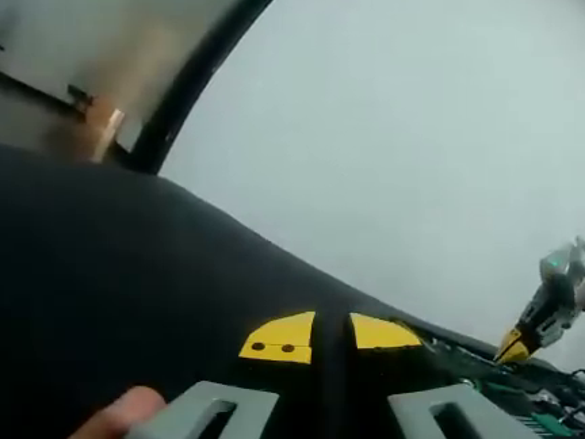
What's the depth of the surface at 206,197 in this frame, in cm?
59.4 cm

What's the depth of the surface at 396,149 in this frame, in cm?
55.3 cm

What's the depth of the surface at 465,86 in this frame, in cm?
52.6 cm

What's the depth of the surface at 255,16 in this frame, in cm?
54.9 cm

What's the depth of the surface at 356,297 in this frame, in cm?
50.1 cm

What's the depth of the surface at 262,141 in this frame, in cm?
57.4 cm

